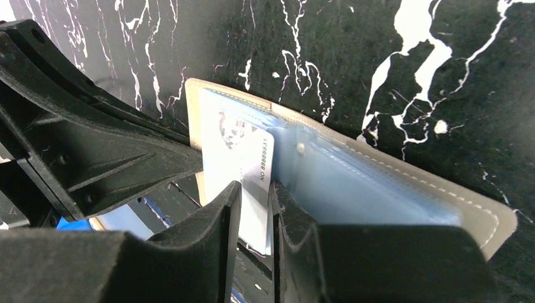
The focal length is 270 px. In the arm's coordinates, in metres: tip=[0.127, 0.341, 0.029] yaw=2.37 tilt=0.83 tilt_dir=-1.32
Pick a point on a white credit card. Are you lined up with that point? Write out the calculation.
White credit card: pixel (236, 143)
Where the gripper would land if lowered straight down: (255, 185)
Gap right in the picture: about -0.012 m
Gap up in the picture: about 0.021 m
Picture right, in the arm's axes = (cos(yaw), sin(yaw)) = (cos(2.37), sin(2.37)) = (-0.717, 0.697)
Picture up, in the arm's axes = (-sin(yaw), cos(yaw)) = (-0.697, -0.717)
Move = gap right * picture right + gap up * picture up = -0.012 * (-0.717, 0.697) + 0.021 * (-0.697, -0.717) = (-0.006, -0.023) m
Target = tip + move = (0.127, 0.341) + (-0.006, -0.023) = (0.121, 0.318) m
Length of the move = sqrt((-0.006)^2 + (-0.023)^2) = 0.024 m
Lined up (within 0.02 m)? 0.024 >= 0.02, so no
